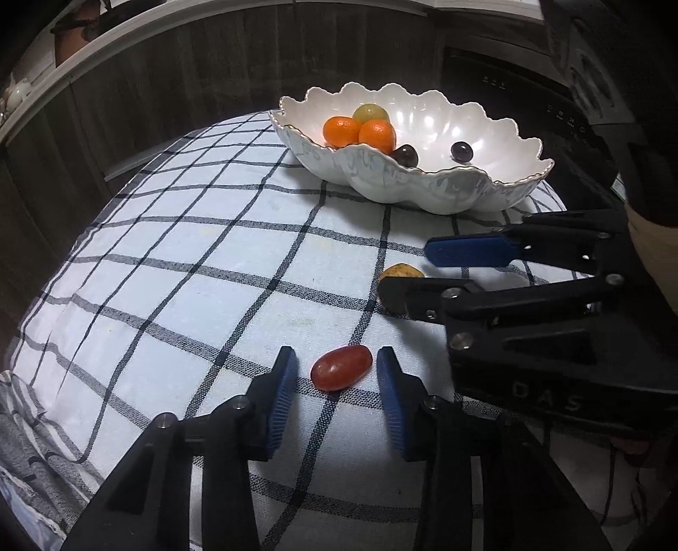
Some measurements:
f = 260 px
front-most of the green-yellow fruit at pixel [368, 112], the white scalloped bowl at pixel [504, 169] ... white scalloped bowl
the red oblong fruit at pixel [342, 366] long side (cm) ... 3.0
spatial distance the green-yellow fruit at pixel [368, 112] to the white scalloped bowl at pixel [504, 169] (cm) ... 17.0
